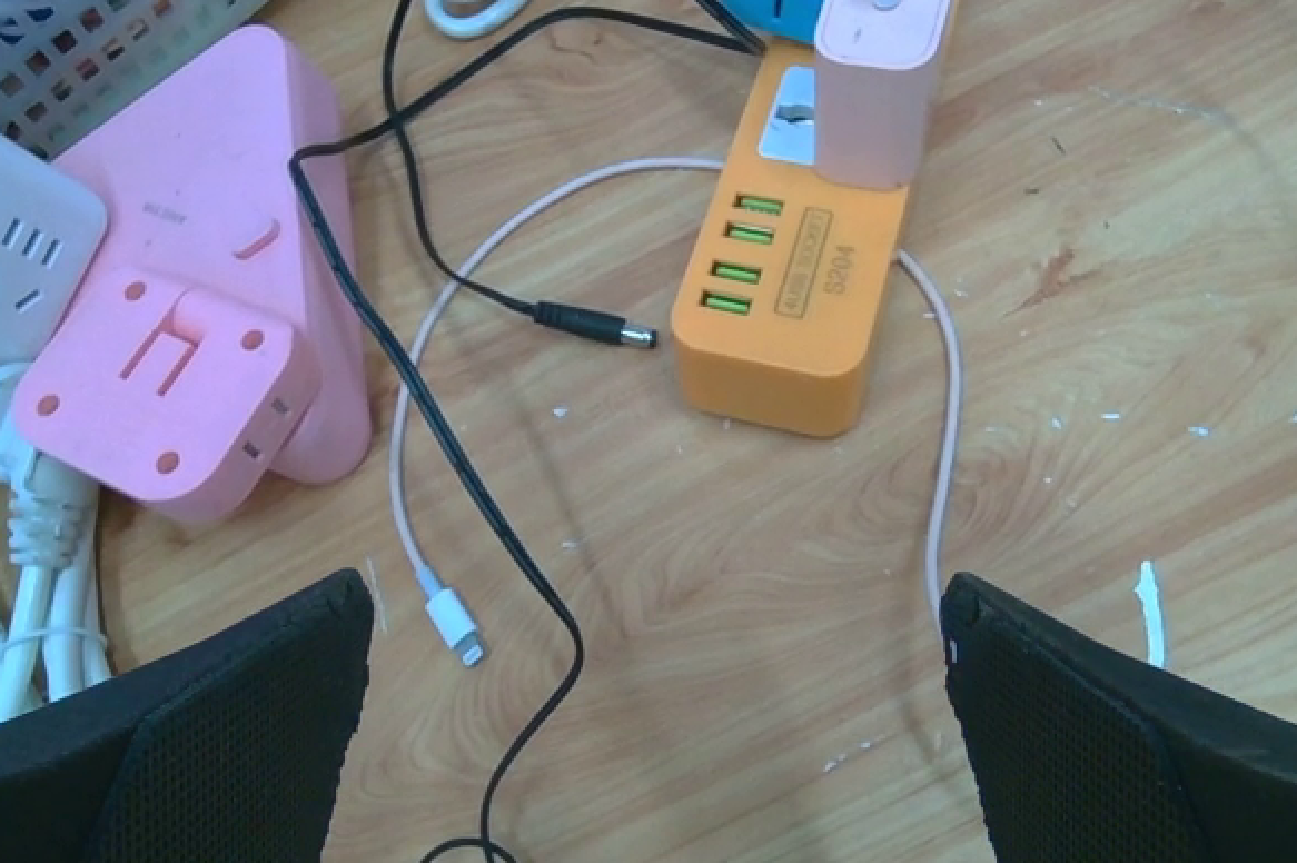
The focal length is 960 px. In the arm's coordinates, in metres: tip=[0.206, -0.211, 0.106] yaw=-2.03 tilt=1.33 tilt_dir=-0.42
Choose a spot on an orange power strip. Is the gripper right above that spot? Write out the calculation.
Orange power strip: at (799, 239)
Spot straight below the gripper: (710, 720)
Offset right in the image ≈ 0.028 m
Offset up in the image ≈ 0.111 m
Image right, in the arm's axes = (cos(yaw), sin(yaw)) = (cos(-2.03), sin(-2.03)) = (-0.443, -0.896)
Image up, in the arm's axes = (-sin(yaw), cos(yaw)) = (0.896, -0.443)
Move = offset right × image right + offset up × image up = 0.028 × (-0.443, -0.896) + 0.111 × (0.896, -0.443) = (0.087, -0.074) m
Goal = tip + move = (0.206, -0.211) + (0.087, -0.074) = (0.293, -0.285) m
Length of the move = √(0.087² + (-0.074)²) = 0.114 m
Lined up (within 0.02 m)? 0.114 ≥ 0.02, so no
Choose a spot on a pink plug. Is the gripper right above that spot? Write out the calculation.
Pink plug: at (890, 1)
Spot straight below the gripper: (710, 720)
Offset right in the image ≈ 0.049 m
Offset up in the image ≈ 0.139 m
Image right, in the arm's axes = (cos(yaw), sin(yaw)) = (cos(-2.03), sin(-2.03)) = (-0.443, -0.896)
Image up, in the arm's axes = (-sin(yaw), cos(yaw)) = (0.896, -0.443)
Move = offset right × image right + offset up × image up = 0.049 × (-0.443, -0.896) + 0.139 × (0.896, -0.443) = (0.103, -0.105) m
Goal = tip + move = (0.206, -0.211) + (0.103, -0.105) = (0.309, -0.316) m
Length of the move = √(0.103² + (-0.105)²) = 0.147 m
Lined up (within 0.02 m)? 0.147 ≥ 0.02, so no
